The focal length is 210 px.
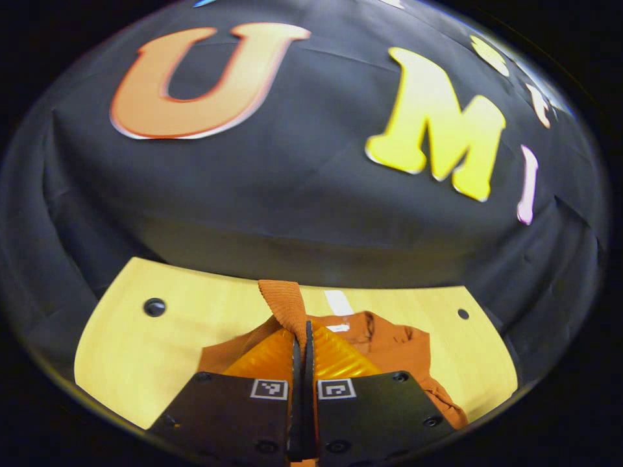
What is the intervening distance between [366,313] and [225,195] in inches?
15.32

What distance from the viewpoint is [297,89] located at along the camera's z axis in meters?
0.227

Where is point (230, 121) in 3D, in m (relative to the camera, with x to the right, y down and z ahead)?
(-0.113, -0.181, 0.238)

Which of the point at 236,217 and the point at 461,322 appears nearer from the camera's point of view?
the point at 236,217

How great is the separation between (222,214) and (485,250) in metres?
0.701

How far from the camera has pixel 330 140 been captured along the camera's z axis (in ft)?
0.901

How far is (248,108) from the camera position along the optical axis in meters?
0.232

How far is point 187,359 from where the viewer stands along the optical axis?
231 millimetres

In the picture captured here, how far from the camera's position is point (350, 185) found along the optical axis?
0.317 metres

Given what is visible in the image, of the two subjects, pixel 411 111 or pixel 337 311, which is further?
pixel 337 311

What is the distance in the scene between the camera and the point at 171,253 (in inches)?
15.20

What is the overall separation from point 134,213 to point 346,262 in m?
0.464

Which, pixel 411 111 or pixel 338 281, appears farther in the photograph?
pixel 338 281

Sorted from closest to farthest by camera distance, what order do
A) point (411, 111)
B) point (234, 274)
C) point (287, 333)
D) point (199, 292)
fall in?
point (287, 333) < point (411, 111) < point (199, 292) < point (234, 274)

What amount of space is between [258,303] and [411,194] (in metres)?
0.379

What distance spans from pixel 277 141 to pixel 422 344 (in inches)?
20.82

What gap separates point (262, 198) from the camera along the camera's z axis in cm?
31.4

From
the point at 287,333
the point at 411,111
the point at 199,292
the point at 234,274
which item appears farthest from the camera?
the point at 234,274

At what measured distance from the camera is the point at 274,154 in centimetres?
27.7

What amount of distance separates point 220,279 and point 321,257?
0.755 feet

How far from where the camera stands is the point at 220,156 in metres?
0.266

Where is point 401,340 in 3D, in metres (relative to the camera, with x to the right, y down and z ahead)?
(0.192, 0.257, 0.355)

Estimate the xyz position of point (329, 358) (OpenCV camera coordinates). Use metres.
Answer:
(0.010, 0.073, 0.089)
